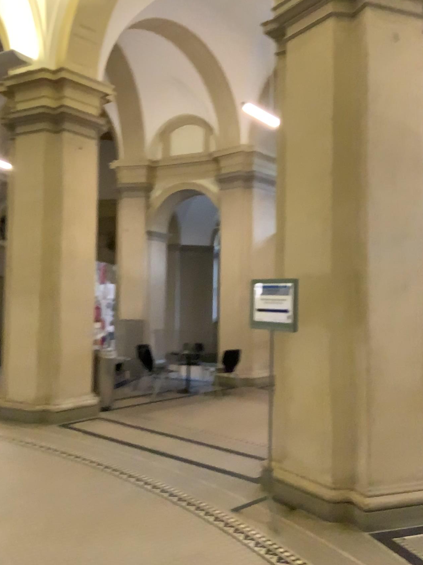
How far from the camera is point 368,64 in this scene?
415 centimetres

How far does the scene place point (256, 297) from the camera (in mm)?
4241

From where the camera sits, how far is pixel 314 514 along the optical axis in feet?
13.5

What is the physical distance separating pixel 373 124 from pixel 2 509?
4093mm

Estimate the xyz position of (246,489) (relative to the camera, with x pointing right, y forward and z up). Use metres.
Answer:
(0.30, 4.58, -1.75)

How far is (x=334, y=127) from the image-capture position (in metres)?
4.25

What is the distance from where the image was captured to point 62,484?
4568mm

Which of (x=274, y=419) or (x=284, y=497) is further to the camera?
(x=274, y=419)

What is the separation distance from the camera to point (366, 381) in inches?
160

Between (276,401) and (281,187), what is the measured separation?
6.24ft

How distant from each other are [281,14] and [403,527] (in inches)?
167

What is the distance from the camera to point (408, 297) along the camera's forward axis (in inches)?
165

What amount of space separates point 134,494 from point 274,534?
1.24m

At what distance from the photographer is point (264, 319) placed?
4.18 m

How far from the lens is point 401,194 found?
4.21 metres

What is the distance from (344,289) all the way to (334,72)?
1747mm

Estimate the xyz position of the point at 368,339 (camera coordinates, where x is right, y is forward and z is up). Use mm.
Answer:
(1194, 4082, -432)

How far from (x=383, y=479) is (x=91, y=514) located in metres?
2.20

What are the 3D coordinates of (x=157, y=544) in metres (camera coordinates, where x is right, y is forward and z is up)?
(-0.36, 3.59, -1.74)
